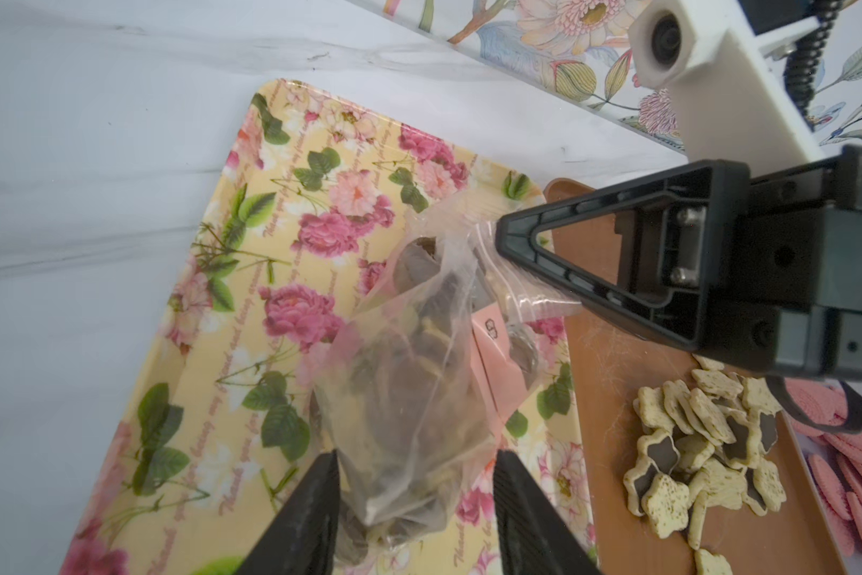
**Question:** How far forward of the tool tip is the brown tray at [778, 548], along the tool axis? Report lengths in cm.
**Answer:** That'd be 7.4 centimetres.

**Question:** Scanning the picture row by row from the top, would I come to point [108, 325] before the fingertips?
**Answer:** Yes.

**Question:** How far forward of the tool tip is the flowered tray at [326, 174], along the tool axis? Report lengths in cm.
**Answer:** That'd be 16.1 centimetres.

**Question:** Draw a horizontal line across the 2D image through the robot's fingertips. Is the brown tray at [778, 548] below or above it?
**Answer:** In the 2D image, the brown tray at [778, 548] is below the robot's fingertips.

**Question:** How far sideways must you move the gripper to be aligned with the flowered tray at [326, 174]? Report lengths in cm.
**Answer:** 5.7 centimetres left, more or less.

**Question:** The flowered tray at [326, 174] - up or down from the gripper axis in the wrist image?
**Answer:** Up.

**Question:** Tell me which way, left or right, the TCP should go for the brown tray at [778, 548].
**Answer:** Right for the brown tray at [778, 548].

